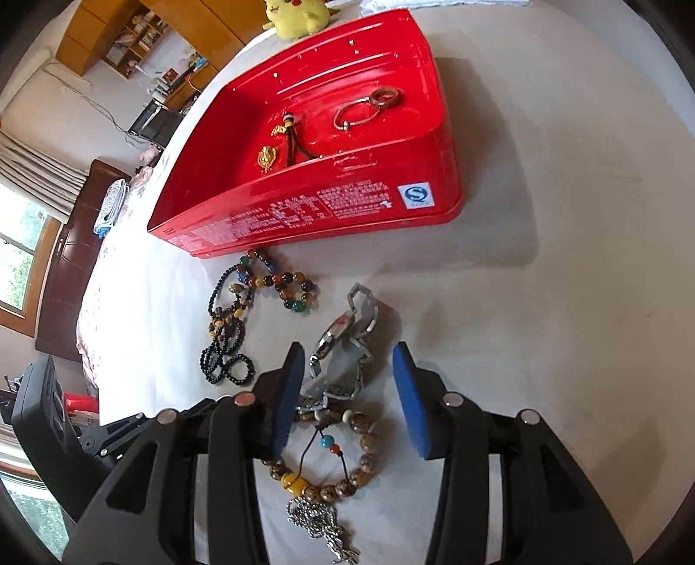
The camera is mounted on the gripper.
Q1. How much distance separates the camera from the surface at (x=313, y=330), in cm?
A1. 16.3 centimetres

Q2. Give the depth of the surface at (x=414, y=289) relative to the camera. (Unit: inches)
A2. 5.6 inches

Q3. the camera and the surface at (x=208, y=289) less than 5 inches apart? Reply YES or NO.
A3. NO

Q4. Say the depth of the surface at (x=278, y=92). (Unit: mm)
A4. 267 millimetres

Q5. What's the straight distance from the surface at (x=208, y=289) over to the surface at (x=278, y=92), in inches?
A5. 10.1 inches

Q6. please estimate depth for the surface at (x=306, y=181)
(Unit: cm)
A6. 12.2 centimetres

